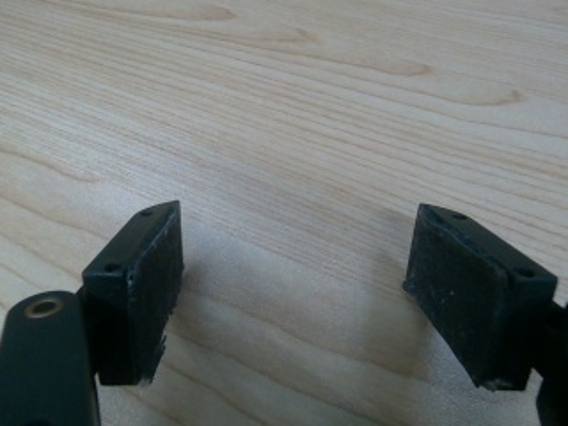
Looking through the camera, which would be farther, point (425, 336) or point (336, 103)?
point (336, 103)

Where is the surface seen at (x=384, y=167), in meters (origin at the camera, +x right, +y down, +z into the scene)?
(0.032, -0.015, 0.127)

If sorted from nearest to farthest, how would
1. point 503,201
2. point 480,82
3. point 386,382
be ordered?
point 386,382 < point 503,201 < point 480,82

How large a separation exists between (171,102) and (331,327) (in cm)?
9.4

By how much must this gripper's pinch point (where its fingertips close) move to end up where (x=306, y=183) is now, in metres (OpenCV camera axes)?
(0.005, -0.016, 0.009)

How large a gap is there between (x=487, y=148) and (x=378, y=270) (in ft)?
0.20

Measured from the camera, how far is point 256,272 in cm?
10.7

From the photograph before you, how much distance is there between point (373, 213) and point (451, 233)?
40 mm

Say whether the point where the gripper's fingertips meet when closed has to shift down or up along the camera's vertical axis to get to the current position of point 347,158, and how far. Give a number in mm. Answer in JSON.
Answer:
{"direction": "up", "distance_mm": 24}

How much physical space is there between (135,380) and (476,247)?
6.4 centimetres

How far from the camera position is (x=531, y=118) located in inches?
5.53

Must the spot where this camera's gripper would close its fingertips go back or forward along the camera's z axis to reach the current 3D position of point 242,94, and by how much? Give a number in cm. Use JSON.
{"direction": "forward", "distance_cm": 2.7}

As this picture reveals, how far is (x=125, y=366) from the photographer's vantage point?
0.06 meters

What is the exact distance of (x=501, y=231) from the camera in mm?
117

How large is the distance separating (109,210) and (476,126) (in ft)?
0.41

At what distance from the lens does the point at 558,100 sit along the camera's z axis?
145mm

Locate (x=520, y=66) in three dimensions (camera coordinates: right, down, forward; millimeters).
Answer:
(91, -56, 154)

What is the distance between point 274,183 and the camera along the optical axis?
121mm

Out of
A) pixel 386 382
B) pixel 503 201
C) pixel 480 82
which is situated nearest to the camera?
pixel 386 382

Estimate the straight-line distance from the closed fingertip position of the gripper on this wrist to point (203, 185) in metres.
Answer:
0.03

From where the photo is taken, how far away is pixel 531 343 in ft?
0.21

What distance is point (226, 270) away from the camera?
0.11 m

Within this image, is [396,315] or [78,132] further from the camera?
[78,132]

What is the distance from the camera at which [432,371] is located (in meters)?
0.10

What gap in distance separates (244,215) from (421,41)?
10.6 centimetres

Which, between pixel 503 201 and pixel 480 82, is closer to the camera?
pixel 503 201

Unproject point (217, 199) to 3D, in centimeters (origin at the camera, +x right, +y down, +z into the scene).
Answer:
(-2.1, -0.4, 11.7)
